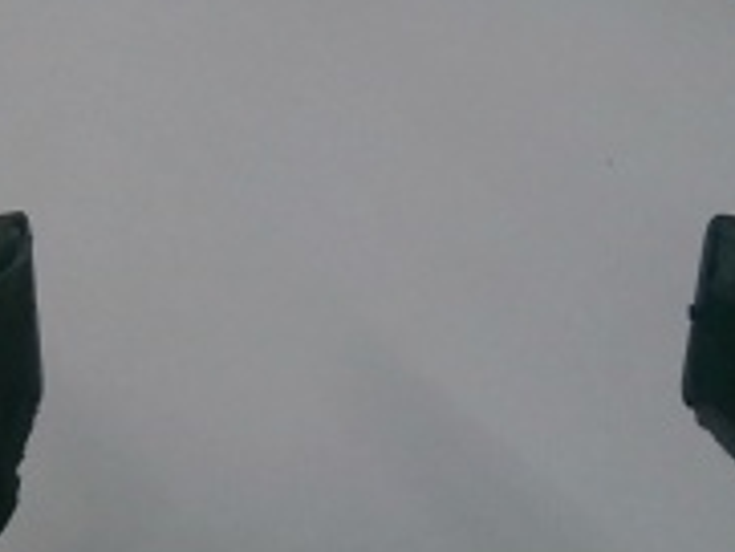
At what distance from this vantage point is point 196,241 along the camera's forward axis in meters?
0.207

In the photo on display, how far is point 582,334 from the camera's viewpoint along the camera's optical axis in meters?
0.222

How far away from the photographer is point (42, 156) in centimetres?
21.3

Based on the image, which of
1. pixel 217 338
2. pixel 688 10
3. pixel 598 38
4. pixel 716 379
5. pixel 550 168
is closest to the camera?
pixel 716 379

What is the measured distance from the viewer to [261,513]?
166 millimetres

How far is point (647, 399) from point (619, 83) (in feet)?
0.451

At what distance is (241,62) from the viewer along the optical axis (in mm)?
262

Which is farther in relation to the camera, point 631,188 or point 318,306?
point 631,188

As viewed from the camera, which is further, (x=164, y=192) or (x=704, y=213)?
(x=704, y=213)

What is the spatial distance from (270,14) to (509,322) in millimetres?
136

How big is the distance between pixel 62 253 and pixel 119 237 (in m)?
0.014

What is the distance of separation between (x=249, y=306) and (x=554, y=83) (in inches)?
5.99

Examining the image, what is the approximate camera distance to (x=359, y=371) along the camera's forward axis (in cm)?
19.5

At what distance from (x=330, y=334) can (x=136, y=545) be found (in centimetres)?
6.5

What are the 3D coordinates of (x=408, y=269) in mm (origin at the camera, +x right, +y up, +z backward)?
(9, 2, -221)

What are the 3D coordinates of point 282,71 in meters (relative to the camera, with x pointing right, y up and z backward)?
(-0.026, 0.063, -0.264)

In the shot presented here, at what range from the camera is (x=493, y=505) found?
0.597ft

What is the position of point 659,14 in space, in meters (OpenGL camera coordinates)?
(0.116, 0.105, -0.357)

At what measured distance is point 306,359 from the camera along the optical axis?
19.3cm

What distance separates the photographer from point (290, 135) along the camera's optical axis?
0.244m

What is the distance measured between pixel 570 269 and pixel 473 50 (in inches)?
3.96

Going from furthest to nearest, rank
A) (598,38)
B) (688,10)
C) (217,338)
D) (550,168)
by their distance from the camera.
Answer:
(688,10)
(598,38)
(550,168)
(217,338)
